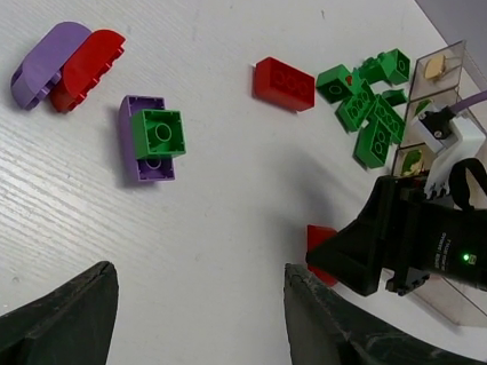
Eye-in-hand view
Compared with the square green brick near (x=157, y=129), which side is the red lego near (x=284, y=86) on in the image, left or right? right
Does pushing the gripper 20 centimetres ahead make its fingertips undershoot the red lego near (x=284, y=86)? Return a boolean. true
